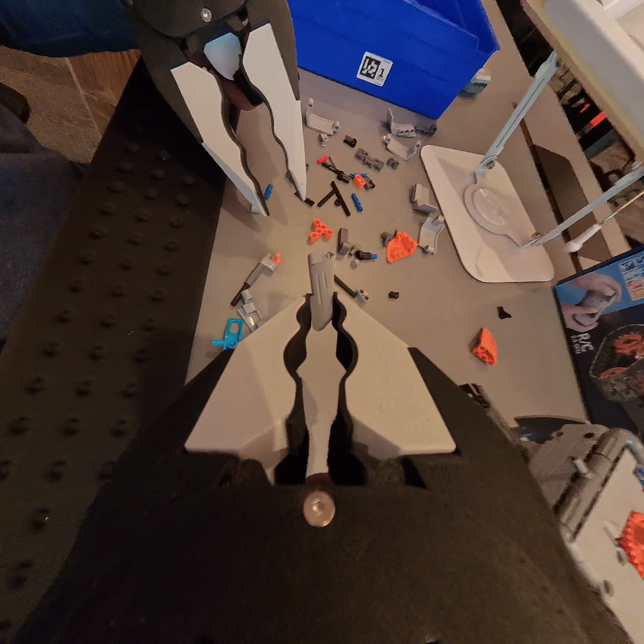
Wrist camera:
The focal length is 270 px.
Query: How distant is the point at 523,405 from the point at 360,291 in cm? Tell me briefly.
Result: Estimated: 21.0 cm.
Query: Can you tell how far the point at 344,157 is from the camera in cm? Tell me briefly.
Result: 33.5 cm or so.
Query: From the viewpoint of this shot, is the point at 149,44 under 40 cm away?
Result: Yes.
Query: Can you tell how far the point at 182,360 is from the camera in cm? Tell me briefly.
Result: 18.7 cm from the camera.
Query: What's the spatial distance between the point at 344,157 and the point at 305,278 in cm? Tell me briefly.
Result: Estimated: 18.4 cm.
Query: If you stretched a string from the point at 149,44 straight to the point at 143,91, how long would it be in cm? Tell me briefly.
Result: Somewhere around 11.1 cm.
